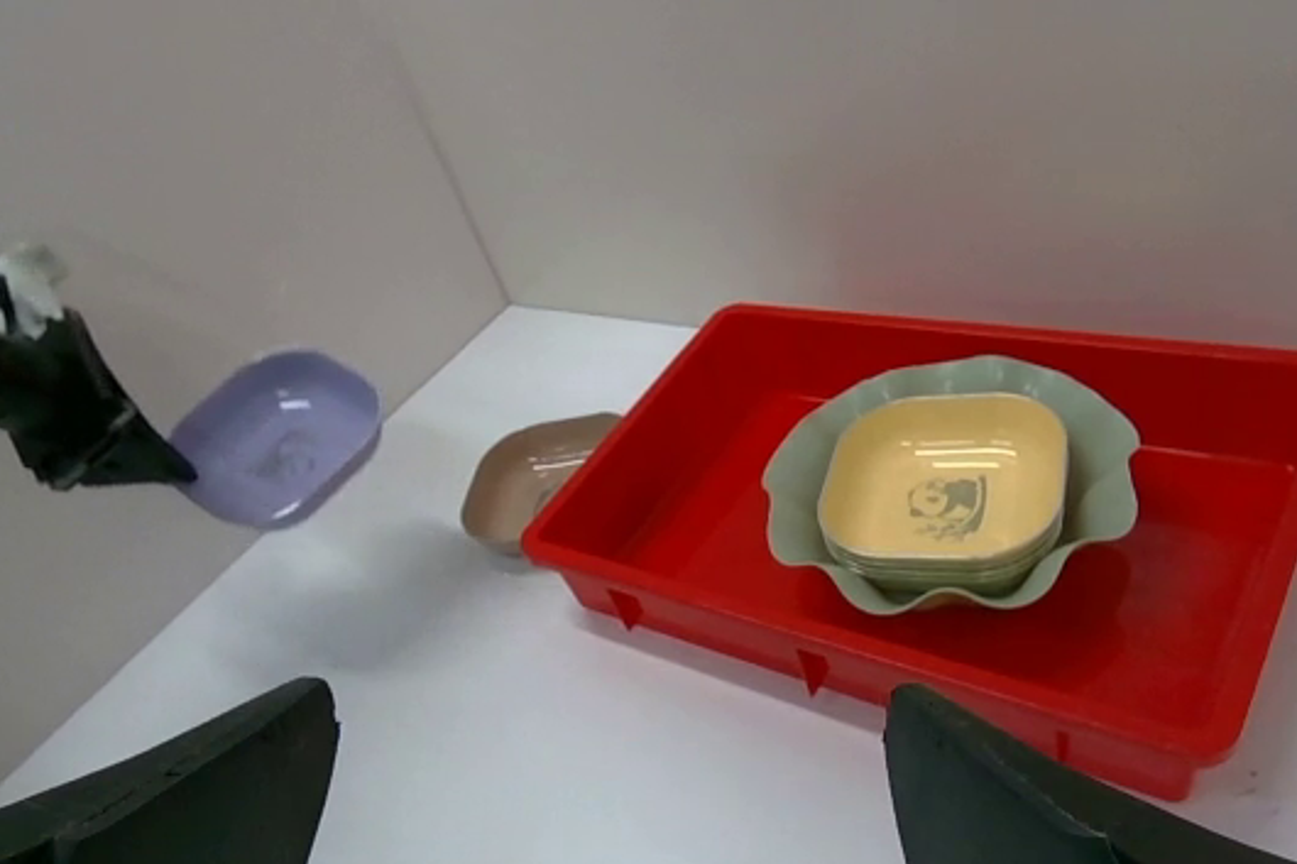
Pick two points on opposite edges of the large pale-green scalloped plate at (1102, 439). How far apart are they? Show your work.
Physical size ≈ 20.9 cm
Edges: (770, 495), (1129, 474)
Apparent size = √((1129 - 770)² + (495 - 474)²) = 360 px
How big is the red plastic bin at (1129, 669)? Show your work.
Physical size ≈ 42.9 cm
Edges: (646, 394), (1285, 588)
Apparent size = √((1285 - 646)² + (588 - 394)²) = 668 px
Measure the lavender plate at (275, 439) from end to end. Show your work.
Physical size ≈ 14.2 cm
Edges: (204, 507), (348, 370)
Apparent size = √((348 - 204)² + (507 - 370)²) = 199 px
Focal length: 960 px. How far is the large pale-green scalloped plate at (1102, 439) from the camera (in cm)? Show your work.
Depth = focal length · physical size / apparent size = 960 · 20.9 / 360 = 55.7 cm
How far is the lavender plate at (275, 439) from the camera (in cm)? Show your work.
Depth = focal length · physical size / apparent size = 960 · 14.2 / 199 = 68.5 cm
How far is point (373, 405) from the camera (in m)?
0.69
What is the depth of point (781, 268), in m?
0.80
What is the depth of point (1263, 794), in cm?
46.6
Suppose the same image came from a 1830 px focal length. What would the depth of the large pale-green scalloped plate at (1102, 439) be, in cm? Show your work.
Depth = focal length · physical size / apparent size = 1830 · 20.9 / 360 = 106.2 cm
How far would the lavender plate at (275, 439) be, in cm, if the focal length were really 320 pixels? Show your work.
Depth = focal length · physical size / apparent size = 320 · 14.2 / 199 = 22.8 cm
